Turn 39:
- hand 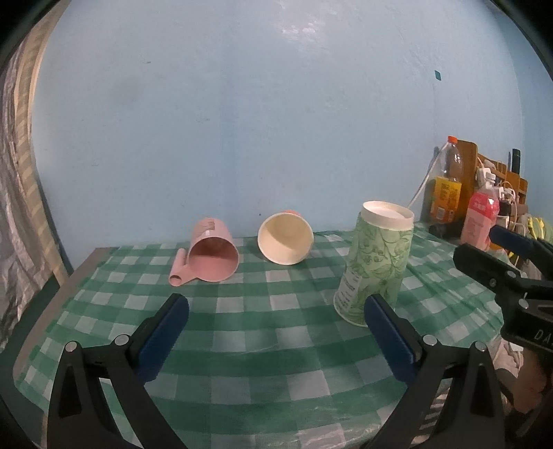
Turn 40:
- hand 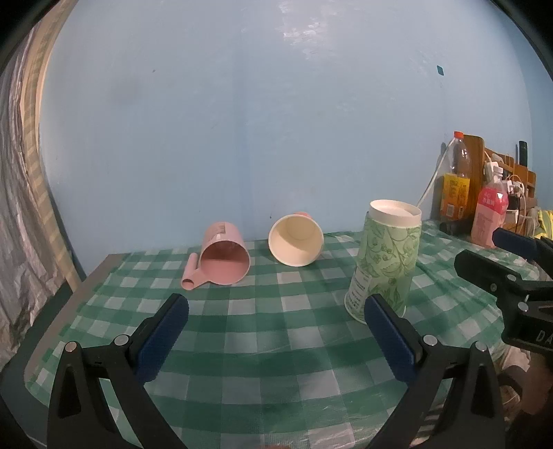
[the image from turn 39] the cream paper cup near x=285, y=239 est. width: 9.1 cm
